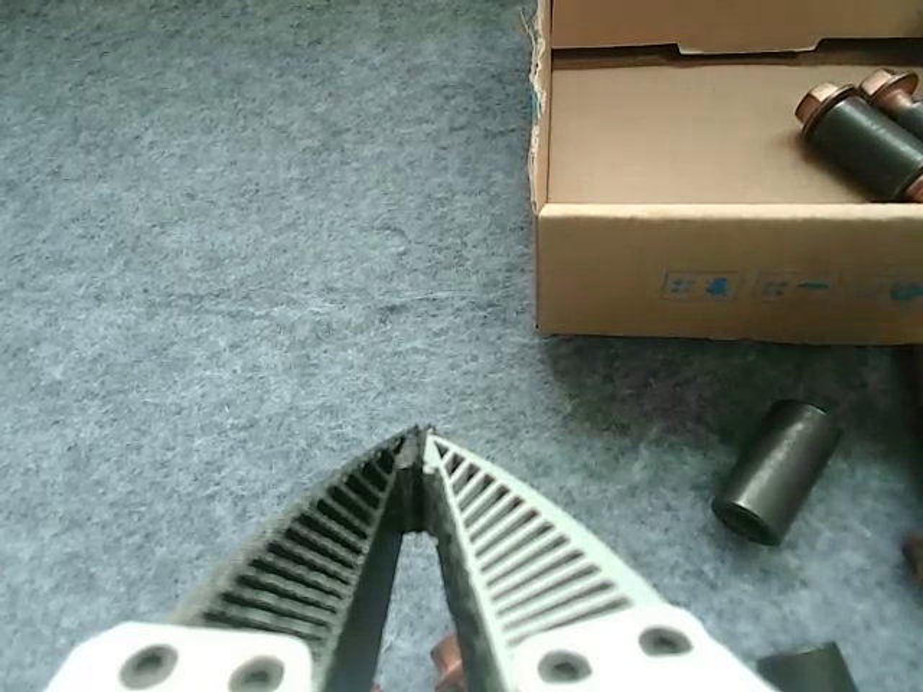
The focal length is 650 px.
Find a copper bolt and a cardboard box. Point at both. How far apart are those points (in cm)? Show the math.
Copper bolt: at (889, 90), depth ~ 21.0 cm
Cardboard box: at (690, 219), depth ~ 14.6 cm
Gap in the image plane ~ 10.3 cm
Depth gap = 21.0 - 14.6 = 6.4 cm
Total distance = sqrt(gap in the image plane**2 + depth gap**2) = sqrt(10.3**2 + 6.4**2) = 12.1 cm
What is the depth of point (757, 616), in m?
0.16
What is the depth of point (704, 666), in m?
0.07
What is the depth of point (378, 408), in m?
0.20
